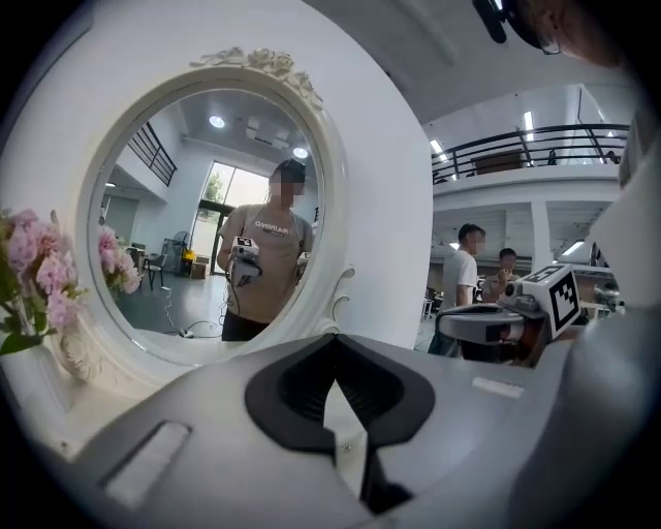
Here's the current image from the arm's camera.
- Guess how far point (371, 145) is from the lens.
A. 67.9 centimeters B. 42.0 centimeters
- B. 42.0 centimeters
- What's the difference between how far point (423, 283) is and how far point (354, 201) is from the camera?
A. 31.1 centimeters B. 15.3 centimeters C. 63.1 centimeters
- A. 31.1 centimeters
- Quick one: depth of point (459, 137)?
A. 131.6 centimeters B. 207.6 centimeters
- B. 207.6 centimeters
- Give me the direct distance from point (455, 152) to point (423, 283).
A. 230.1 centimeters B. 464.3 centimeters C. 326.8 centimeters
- C. 326.8 centimeters
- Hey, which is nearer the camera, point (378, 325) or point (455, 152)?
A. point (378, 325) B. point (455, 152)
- A. point (378, 325)
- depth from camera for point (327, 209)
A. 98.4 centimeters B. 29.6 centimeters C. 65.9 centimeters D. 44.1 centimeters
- B. 29.6 centimeters
